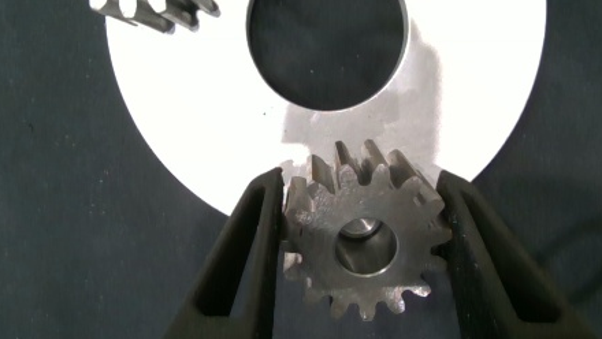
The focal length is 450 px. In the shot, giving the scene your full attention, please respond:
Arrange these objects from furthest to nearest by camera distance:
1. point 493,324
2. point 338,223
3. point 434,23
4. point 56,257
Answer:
point 56,257 → point 434,23 → point 338,223 → point 493,324

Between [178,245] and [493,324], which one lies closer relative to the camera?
[493,324]

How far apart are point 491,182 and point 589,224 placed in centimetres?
4.2

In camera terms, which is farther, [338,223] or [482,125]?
[482,125]

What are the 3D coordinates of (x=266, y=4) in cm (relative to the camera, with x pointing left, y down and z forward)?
(1.1, -5.3, 14.8)

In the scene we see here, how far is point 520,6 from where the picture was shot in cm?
14.1

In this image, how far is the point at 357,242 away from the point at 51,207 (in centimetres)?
11.3

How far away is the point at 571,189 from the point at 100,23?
0.17m

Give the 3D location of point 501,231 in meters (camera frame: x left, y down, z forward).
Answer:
(-0.043, 0.013, 0.092)

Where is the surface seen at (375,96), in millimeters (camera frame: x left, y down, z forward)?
(-25, -24, 149)

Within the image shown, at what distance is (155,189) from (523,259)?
12.1cm

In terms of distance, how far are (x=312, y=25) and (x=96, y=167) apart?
0.09m

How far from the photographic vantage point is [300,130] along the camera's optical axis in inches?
5.98

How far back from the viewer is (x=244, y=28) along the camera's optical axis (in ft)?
0.48

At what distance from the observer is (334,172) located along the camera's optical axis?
0.377 feet

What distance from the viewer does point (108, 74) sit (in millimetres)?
153

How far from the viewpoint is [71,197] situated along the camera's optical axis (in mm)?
161

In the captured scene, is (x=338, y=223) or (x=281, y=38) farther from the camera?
(x=281, y=38)

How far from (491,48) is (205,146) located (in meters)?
0.10

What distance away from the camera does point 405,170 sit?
10.9cm

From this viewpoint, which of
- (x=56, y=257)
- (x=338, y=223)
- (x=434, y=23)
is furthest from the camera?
(x=56, y=257)

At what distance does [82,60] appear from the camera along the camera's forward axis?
0.501ft

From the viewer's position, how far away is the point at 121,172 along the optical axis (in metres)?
0.16
